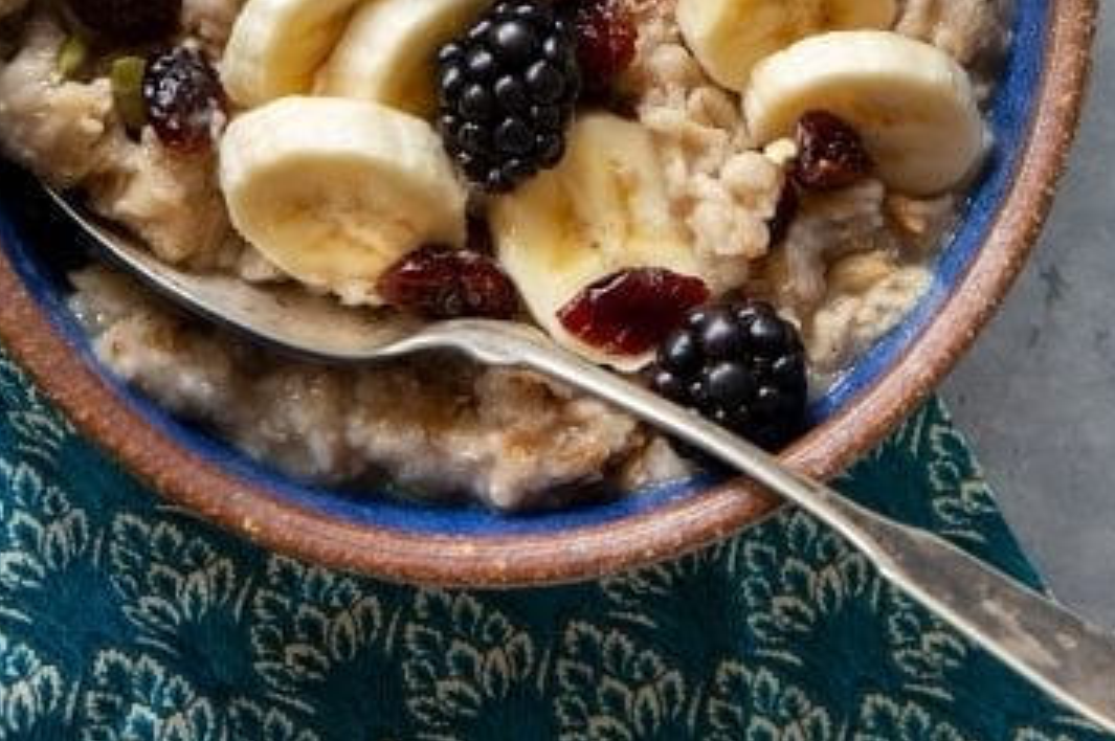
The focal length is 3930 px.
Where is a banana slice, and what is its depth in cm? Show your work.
Position in the image: (340, 189)
Edges: (221, 164), (466, 215)
Size in the image = √((466 − 221)² + (215 − 164)²) = 250 px
Real size ≈ 3.1 cm
Distance from the camera = focal length × real size / size in the image = 3930 × 3.1 / 250 = 48.7 cm
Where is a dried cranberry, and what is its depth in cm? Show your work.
Position in the image: (632, 309)
Edges: (566, 328), (705, 287)
Size in the image = √((705 − 566)² + (328 − 287)²) = 145 px
Real size ≈ 1.8 cm
Distance from the camera = focal length × real size / size in the image = 3930 × 1.8 / 145 = 48.8 cm
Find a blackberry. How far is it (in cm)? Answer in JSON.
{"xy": [507, 92], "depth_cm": 48.0}
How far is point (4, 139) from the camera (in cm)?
48.8
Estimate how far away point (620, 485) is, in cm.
49.2
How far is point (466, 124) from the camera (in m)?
0.482
